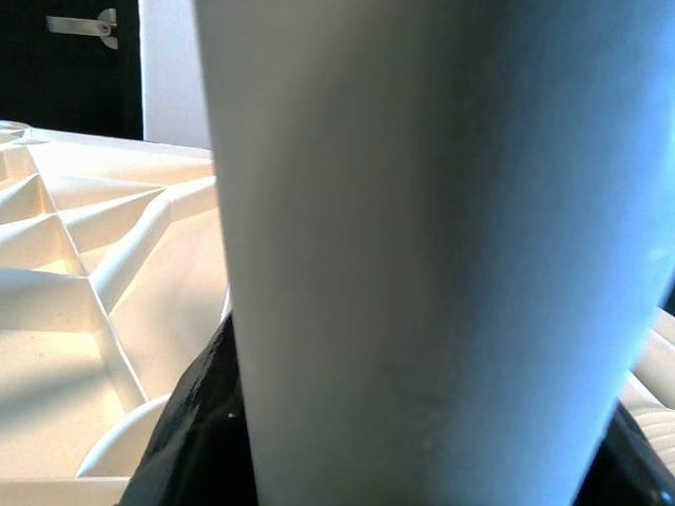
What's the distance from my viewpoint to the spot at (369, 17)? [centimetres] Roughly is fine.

4 centimeters

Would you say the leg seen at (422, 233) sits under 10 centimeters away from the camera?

Yep

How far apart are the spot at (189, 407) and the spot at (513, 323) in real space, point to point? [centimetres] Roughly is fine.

5 centimeters

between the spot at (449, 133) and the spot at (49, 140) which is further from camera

The spot at (49, 140)

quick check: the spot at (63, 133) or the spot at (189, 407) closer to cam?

The spot at (189, 407)

